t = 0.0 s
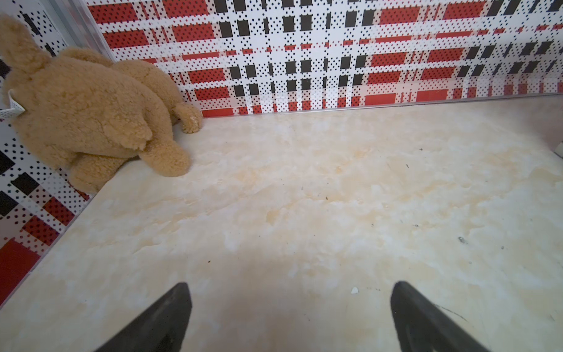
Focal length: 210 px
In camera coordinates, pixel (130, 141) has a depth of 10.0 inches.
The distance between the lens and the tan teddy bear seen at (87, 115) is 9.0 inches.
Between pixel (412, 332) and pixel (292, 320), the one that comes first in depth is pixel (412, 332).
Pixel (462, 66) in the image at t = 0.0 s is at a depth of 16.4 inches.
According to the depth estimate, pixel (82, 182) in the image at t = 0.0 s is 11.7 inches from the camera.
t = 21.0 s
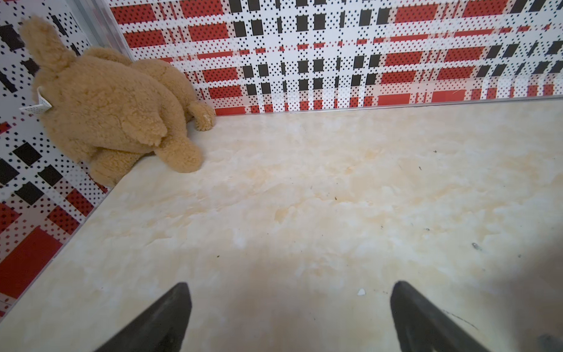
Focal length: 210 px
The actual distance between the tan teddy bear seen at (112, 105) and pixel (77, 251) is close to 6.3 inches.
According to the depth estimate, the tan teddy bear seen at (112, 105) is 9.4 inches from the camera.
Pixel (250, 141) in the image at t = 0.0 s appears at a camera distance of 14.4 inches.
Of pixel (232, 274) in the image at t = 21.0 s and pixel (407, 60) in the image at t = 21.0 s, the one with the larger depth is pixel (407, 60) in the image at t = 21.0 s.
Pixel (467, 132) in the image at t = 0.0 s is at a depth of 13.0 inches.
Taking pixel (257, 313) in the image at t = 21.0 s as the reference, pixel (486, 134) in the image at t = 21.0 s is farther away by 5.5 inches.
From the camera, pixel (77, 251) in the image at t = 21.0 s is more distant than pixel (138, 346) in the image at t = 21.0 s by 7.0 inches.
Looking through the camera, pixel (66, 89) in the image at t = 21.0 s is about 8.8 inches away.
